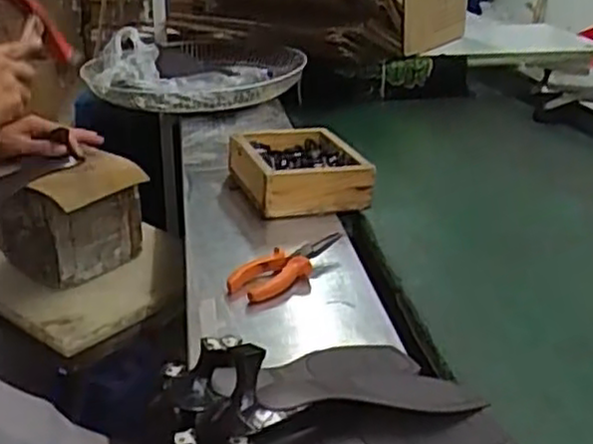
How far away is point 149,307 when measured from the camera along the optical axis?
96.7 cm

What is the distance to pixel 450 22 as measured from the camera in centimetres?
167.9

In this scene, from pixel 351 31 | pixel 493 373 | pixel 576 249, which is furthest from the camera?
pixel 351 31

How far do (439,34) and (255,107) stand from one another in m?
0.595

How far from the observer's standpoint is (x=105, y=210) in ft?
3.294

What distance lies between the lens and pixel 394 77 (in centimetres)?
165.9

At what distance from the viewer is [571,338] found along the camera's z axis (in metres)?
0.716

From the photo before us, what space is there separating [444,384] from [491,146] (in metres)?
0.849

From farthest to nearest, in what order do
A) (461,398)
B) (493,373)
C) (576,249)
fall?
(576,249) → (493,373) → (461,398)

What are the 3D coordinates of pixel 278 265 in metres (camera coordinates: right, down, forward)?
(-0.019, 0.046, 0.785)

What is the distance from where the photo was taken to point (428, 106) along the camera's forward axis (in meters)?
1.574

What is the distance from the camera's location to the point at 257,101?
4.288ft

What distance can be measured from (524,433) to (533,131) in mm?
922

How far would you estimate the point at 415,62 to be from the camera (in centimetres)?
162.9

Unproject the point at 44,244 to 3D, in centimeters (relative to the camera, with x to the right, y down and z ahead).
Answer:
(-34.0, 3.0, 99.5)

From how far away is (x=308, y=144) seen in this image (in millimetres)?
1050

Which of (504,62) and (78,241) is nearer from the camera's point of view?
(78,241)

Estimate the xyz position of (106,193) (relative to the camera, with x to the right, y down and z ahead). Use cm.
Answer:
(-24.6, -3.7, 95.6)

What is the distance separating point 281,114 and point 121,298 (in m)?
0.535

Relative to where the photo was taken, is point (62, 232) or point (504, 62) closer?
point (62, 232)

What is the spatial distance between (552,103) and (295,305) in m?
0.900

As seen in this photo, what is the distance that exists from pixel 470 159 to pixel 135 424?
32.48 inches

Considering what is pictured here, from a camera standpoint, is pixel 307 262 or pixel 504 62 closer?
pixel 307 262
